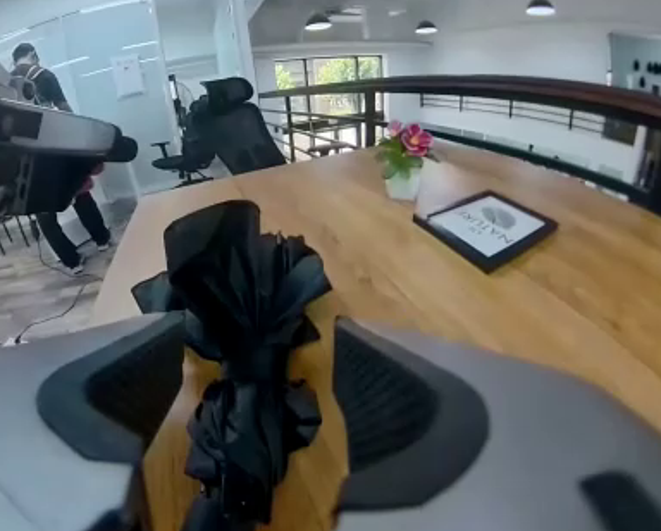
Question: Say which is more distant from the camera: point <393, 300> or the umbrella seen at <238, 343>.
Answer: That's point <393, 300>.

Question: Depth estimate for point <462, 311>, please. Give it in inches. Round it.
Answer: That's 12 inches.

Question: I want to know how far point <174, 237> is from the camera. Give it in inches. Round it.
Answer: It's 7 inches away.

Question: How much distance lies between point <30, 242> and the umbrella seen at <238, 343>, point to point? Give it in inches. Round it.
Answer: About 127 inches.

